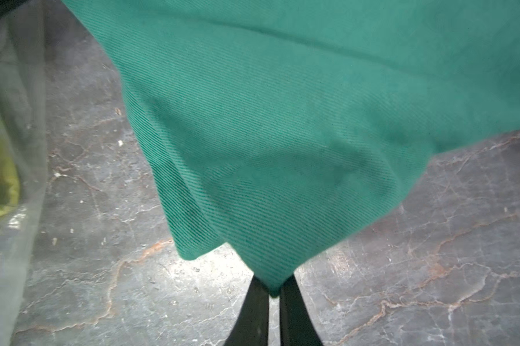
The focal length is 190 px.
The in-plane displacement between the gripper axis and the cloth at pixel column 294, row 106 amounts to 1.2 cm to the right and 6.5 cm up.
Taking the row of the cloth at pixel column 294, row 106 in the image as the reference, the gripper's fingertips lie below it.
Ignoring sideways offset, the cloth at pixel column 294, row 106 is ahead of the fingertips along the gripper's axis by 6.9 cm.
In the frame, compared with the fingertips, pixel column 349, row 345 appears lower.
